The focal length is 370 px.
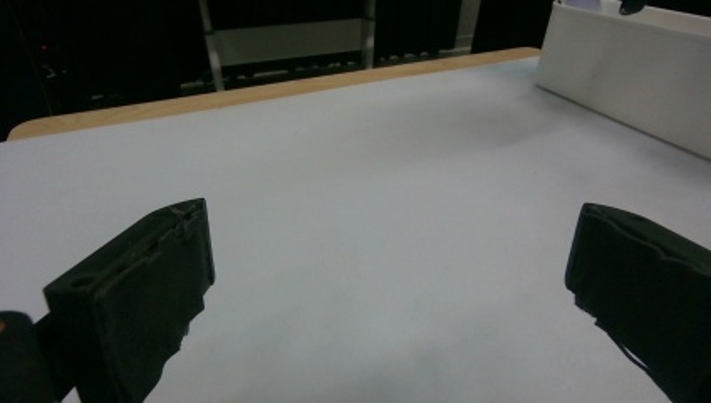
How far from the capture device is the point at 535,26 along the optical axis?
1.150 meters

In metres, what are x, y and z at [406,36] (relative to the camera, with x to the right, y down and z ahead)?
(0.344, -1.116, 2.447)

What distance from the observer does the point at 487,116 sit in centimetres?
38.8

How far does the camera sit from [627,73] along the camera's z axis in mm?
362

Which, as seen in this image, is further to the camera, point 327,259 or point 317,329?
point 327,259

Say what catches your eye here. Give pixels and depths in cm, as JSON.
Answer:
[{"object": "white box", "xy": [629, 79], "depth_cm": 36.3}]

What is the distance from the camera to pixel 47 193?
0.261 metres

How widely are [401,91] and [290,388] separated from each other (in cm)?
36.2

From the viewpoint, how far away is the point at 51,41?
1511mm

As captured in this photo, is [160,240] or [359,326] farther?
[359,326]

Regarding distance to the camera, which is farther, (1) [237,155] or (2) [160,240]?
(1) [237,155]

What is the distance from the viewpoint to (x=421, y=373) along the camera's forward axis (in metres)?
0.168

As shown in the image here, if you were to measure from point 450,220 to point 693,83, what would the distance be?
10.60 inches

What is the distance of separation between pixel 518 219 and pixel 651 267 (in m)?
0.196

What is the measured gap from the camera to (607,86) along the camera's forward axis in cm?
38.3

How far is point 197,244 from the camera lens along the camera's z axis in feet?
0.268

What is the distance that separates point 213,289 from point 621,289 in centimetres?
18.5

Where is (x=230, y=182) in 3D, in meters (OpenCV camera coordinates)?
(-0.096, -0.015, 0.280)
